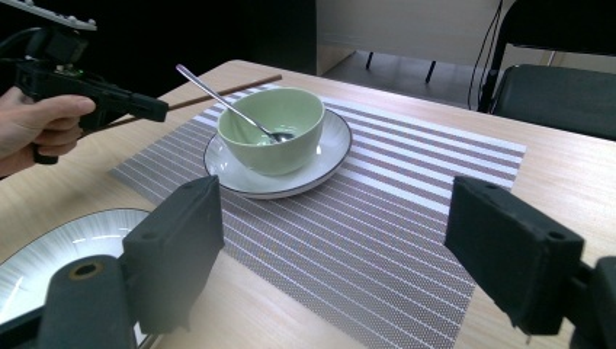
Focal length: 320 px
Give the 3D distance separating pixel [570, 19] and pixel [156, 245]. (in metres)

It comes to 0.84 metres.

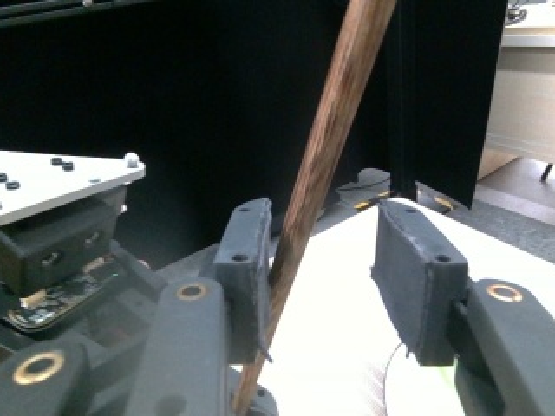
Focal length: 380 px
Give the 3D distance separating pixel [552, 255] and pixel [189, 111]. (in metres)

It comes to 1.38 metres.

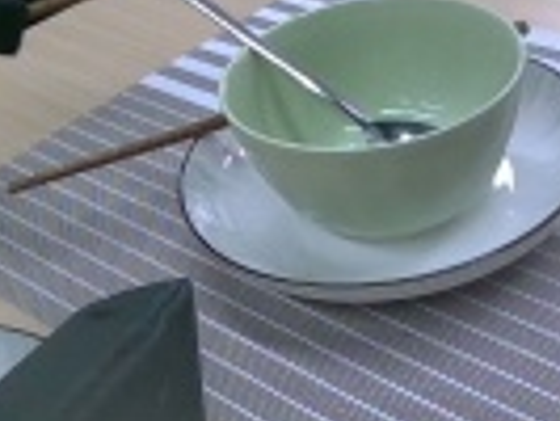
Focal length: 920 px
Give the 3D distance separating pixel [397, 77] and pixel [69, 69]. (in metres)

It comes to 0.24 metres.

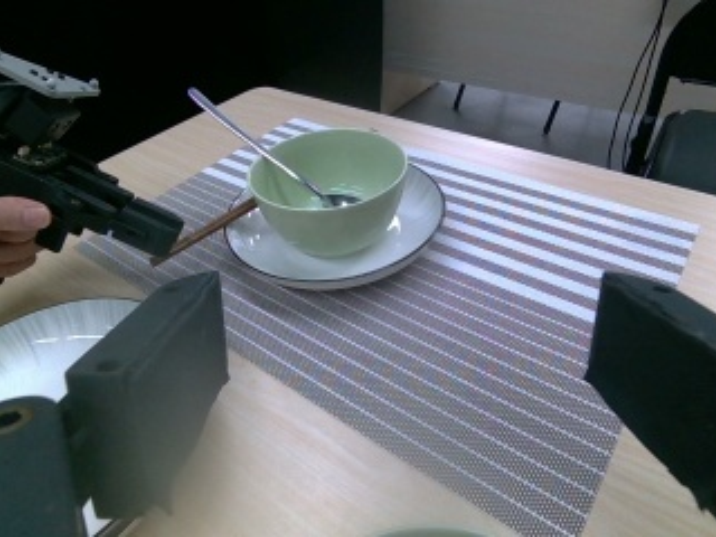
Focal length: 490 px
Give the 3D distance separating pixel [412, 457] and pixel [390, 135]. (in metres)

It comes to 0.39 metres.

